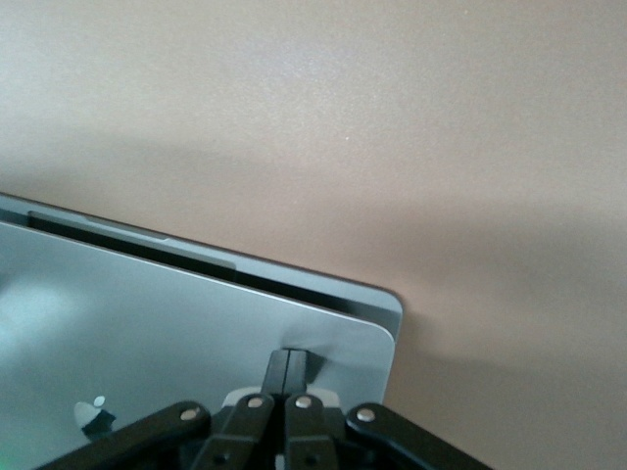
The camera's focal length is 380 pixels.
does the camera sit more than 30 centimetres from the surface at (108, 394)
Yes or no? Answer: no
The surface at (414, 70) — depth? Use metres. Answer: 0.162
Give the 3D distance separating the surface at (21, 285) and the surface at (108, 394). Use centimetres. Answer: 7.3
